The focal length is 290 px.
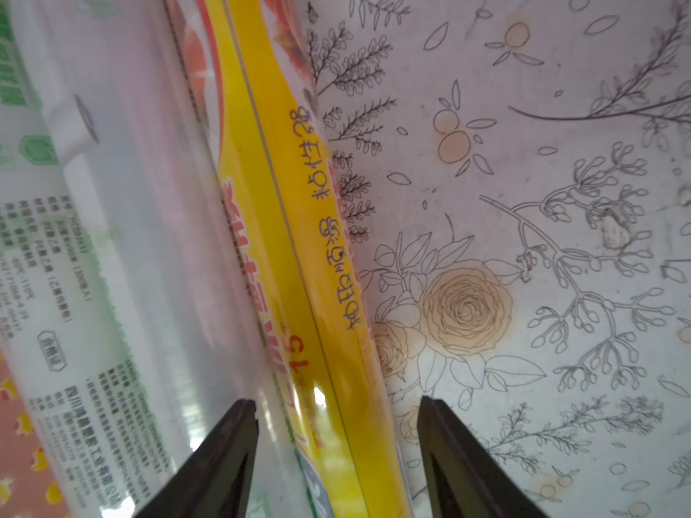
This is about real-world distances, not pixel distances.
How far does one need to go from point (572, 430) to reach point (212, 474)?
0.156m

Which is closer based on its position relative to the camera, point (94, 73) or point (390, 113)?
point (94, 73)

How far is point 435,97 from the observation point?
0.117 meters

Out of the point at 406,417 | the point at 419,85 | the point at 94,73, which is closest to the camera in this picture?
the point at 94,73

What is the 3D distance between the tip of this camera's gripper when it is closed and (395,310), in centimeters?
5.4

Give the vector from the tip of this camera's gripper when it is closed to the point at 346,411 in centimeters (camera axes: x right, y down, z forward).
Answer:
(0.3, 0.3, 1.3)

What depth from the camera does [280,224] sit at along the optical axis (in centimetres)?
9.5

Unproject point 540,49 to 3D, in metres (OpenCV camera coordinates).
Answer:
(0.074, -0.074, 0.112)

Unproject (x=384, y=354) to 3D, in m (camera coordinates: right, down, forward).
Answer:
(0.018, 0.042, 0.138)

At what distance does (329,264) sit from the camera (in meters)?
0.099

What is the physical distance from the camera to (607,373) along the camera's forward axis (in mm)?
132

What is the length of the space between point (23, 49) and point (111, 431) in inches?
4.65

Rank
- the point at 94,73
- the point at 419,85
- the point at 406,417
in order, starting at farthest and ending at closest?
the point at 406,417 → the point at 419,85 → the point at 94,73

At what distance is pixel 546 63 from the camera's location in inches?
4.43

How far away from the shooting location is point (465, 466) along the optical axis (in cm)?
6.6

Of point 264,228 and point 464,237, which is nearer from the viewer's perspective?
point 264,228

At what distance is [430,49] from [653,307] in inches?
5.31

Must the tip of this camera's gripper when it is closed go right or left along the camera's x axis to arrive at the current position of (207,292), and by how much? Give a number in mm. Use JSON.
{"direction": "left", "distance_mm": 44}

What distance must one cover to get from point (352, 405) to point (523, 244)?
9.3 centimetres

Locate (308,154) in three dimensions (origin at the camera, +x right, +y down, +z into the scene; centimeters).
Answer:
(-1.2, -3.2, 9.3)

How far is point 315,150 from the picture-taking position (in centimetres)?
9.4

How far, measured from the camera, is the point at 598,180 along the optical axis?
119mm

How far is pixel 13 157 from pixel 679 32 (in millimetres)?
234

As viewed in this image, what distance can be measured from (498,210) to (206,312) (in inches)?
4.69

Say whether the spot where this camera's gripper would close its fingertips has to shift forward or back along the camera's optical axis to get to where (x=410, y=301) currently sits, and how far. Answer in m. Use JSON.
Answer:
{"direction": "forward", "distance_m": 0.037}

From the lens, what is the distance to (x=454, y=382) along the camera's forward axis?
0.138 meters
